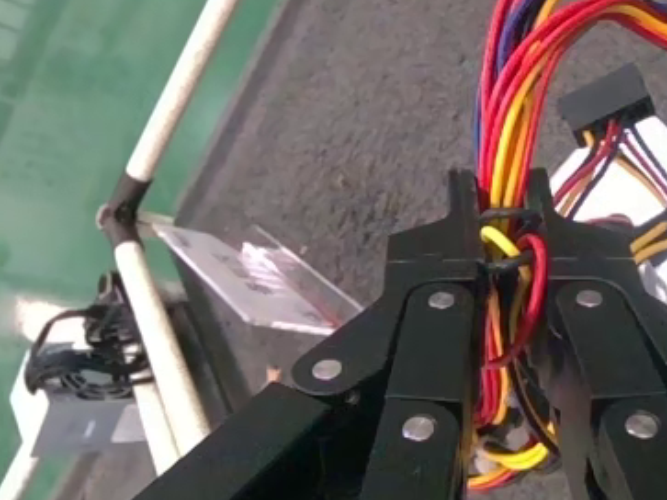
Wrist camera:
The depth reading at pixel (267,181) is 826 mm.
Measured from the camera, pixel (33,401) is 804 mm away.
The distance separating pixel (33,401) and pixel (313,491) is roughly 758 mm.
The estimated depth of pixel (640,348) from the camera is 110 mm.
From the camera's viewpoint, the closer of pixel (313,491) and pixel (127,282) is pixel (313,491).
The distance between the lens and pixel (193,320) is 878 mm.
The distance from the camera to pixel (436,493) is 88 mm.
